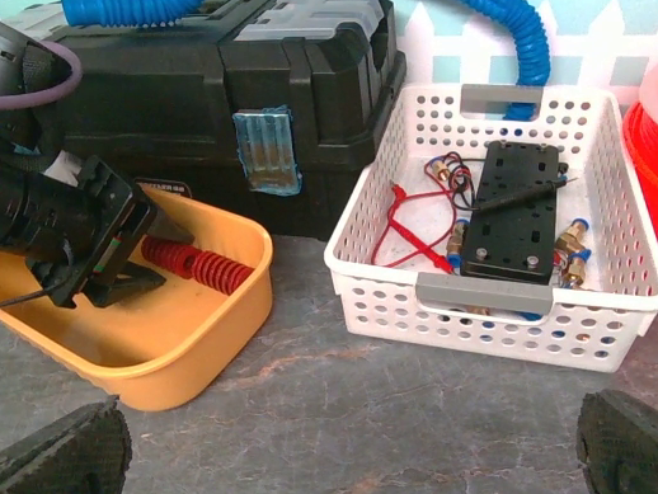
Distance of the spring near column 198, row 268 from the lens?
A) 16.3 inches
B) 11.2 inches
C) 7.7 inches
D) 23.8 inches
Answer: A
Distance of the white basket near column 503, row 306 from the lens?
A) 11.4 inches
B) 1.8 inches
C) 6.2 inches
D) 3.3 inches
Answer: A
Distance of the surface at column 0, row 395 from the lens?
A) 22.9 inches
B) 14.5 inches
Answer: B
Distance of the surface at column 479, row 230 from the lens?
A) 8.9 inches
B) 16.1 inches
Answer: B
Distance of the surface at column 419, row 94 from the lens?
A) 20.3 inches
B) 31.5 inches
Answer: A
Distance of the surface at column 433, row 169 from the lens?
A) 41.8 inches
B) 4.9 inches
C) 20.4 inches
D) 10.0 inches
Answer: C
